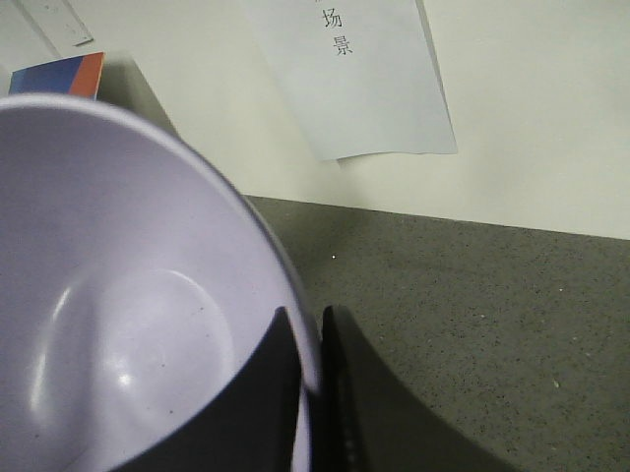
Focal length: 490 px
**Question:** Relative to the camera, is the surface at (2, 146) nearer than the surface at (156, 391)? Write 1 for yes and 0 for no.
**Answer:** 1

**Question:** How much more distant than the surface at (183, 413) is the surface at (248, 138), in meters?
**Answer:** 0.657 meters.

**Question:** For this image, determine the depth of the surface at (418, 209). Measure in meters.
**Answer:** 0.694 meters.

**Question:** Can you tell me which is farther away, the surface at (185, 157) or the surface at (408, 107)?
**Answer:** The surface at (408, 107).

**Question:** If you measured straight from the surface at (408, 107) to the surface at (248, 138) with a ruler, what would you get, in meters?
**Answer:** 0.335 meters.

